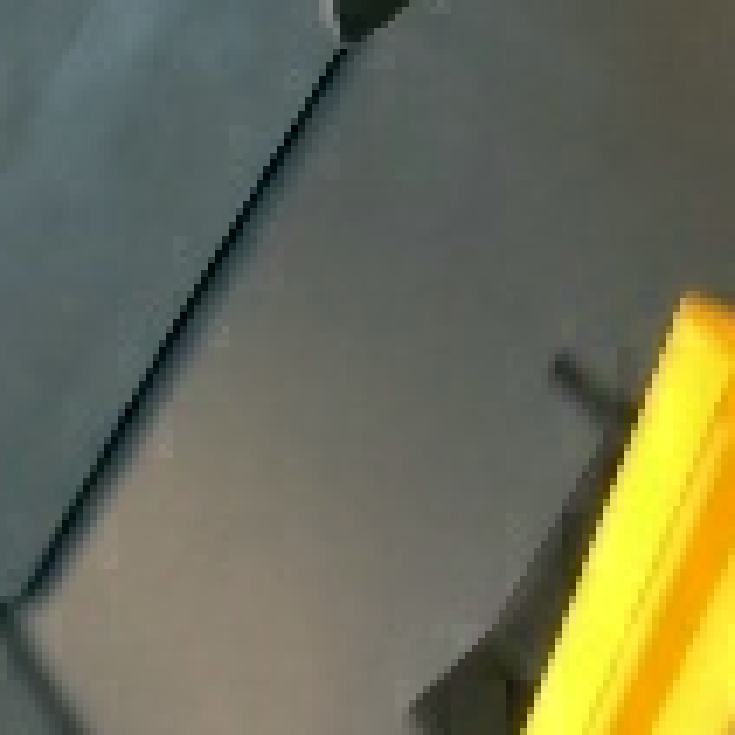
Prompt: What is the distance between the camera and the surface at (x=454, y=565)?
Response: about 0.399m

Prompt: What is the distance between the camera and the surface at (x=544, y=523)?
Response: about 0.385m

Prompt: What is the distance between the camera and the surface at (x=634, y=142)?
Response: about 0.389m

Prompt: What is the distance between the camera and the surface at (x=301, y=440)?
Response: about 0.439m

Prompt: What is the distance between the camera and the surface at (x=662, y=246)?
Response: about 0.378m

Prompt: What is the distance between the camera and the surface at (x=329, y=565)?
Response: about 0.425m

